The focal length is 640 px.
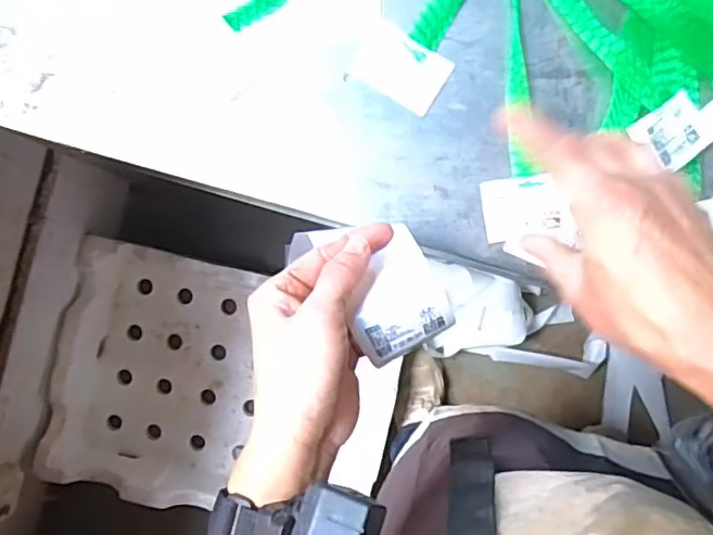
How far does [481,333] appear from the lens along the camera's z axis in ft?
4.014

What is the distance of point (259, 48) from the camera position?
1.402 ft

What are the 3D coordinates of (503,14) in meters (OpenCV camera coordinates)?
(0.095, -0.165, 0.428)

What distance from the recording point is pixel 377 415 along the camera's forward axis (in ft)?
3.578

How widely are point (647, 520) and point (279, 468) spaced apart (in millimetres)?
225

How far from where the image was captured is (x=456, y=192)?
1.405 ft

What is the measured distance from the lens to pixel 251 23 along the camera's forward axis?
0.423 m

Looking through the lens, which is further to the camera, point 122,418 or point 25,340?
point 122,418

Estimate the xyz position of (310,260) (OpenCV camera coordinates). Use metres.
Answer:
(-0.026, -0.003, 0.351)

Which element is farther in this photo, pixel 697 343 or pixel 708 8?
pixel 708 8

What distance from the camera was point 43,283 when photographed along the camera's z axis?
3.316ft

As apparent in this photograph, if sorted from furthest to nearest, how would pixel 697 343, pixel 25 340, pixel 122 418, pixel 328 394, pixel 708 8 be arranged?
1. pixel 122 418
2. pixel 25 340
3. pixel 708 8
4. pixel 328 394
5. pixel 697 343

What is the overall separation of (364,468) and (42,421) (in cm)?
56.8

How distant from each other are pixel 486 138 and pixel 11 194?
671 millimetres

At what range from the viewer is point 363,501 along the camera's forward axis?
0.893ft

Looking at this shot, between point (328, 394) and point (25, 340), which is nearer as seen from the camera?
point (328, 394)

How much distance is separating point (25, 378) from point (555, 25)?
95.3cm

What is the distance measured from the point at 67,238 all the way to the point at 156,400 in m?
0.393

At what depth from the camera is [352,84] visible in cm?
42.6

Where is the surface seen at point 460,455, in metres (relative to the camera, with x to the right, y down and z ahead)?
(0.080, 0.146, 0.492)

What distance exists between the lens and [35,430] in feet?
3.520

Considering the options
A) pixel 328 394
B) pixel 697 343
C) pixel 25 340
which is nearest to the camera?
pixel 697 343

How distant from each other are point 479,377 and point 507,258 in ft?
2.930
